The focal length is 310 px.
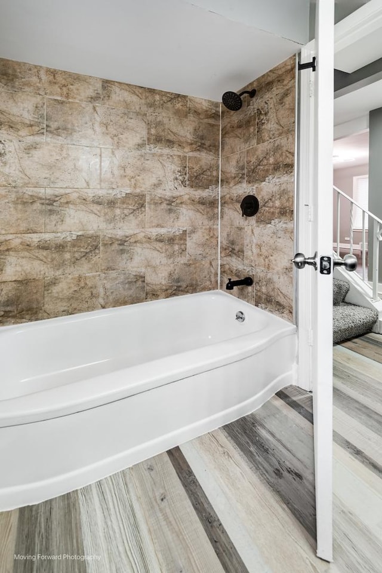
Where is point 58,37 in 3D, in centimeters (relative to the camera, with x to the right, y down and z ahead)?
(-74, -139, 174)

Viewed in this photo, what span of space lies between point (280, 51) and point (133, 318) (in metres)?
2.00

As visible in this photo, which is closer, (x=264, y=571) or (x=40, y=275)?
(x=264, y=571)

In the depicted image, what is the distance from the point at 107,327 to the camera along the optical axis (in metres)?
2.26

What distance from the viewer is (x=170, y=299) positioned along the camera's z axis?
2.58 m

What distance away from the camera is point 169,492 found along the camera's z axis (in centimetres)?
132

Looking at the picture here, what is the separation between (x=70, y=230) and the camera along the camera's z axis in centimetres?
223

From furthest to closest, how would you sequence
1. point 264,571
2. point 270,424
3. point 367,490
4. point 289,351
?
point 289,351 → point 270,424 → point 367,490 → point 264,571

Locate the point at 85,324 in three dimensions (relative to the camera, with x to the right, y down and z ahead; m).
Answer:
(-0.74, 0.27, 2.20)

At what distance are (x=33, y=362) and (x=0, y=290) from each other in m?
0.53

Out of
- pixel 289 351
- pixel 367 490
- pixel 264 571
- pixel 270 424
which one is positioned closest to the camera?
pixel 264 571

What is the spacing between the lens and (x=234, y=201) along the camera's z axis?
8.52 feet

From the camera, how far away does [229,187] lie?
2648 mm

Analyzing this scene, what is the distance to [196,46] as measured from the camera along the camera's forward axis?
6.11ft

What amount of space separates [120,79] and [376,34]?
1.74 metres

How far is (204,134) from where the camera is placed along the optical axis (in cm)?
264

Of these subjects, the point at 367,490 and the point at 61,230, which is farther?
the point at 61,230

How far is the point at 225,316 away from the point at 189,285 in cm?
43

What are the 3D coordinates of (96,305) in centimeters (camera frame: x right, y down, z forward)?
(-73, 15, 238)

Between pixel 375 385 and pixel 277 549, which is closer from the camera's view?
pixel 277 549

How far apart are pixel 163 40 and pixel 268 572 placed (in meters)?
2.50

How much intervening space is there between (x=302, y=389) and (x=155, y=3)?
233 cm

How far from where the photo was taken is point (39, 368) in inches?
79.8
